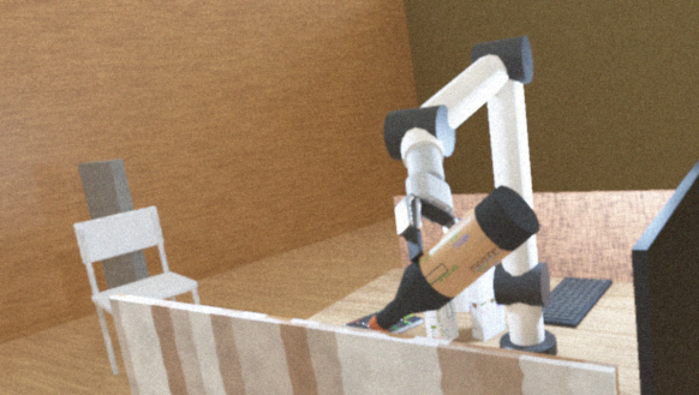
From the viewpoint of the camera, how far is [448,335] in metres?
1.34

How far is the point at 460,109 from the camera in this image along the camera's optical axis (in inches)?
41.24

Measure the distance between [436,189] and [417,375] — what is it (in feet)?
0.94

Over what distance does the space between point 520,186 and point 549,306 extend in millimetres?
426

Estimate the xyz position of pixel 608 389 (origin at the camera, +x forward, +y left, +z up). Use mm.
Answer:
(607, -280, -208)

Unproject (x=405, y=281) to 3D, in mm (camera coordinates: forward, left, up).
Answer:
(800, -78, -116)

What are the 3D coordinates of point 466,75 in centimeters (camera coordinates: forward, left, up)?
(108.2, -22.0, 23.0)

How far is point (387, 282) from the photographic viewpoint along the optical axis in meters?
1.85

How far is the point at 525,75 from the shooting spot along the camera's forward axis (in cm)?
110.0

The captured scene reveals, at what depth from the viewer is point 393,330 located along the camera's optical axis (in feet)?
4.72

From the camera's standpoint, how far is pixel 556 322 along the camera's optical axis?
1327 mm

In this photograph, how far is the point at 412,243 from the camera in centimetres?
80.7

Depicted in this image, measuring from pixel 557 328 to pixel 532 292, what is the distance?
0.24m

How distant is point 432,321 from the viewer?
1.34m

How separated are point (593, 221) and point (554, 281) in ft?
0.67

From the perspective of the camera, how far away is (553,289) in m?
1.52

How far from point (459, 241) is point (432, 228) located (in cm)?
121.7

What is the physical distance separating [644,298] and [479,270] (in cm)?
23.3
